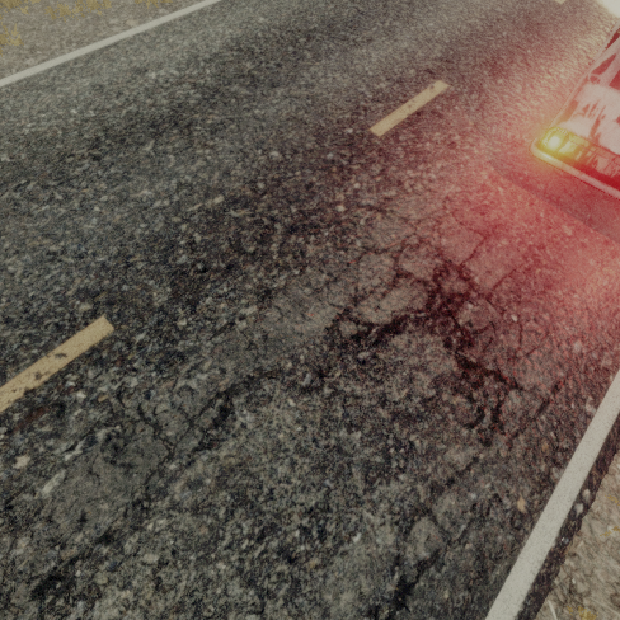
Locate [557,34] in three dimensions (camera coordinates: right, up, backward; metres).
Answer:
(3.95, 4.40, -5.85)

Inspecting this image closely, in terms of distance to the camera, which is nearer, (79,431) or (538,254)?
(79,431)

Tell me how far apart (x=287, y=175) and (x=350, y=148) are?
850 mm

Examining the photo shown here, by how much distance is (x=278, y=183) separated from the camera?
14.1 ft

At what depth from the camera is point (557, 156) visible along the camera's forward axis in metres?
3.95

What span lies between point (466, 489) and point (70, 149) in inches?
199

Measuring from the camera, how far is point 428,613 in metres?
2.85

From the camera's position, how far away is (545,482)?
10.5ft

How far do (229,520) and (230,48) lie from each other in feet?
18.3

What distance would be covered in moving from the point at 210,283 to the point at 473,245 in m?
2.65

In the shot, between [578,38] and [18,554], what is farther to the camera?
[578,38]

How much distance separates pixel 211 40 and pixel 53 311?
4.24 meters

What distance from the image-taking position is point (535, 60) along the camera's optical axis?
5.52 m

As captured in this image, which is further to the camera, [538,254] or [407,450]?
[538,254]

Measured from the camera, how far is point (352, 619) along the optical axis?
2819 millimetres

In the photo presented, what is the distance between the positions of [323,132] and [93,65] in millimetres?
3090

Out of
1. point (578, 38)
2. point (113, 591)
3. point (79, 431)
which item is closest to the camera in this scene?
point (113, 591)

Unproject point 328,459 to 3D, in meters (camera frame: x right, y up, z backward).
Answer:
(0.16, -1.13, -3.20)

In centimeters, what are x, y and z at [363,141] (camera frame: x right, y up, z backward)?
(65, 200, -463)

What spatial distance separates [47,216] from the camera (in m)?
4.06

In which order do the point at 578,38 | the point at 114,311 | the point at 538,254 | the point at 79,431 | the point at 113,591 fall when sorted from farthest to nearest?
1. the point at 578,38
2. the point at 538,254
3. the point at 114,311
4. the point at 79,431
5. the point at 113,591

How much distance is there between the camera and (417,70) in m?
5.28

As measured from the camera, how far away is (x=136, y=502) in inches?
120
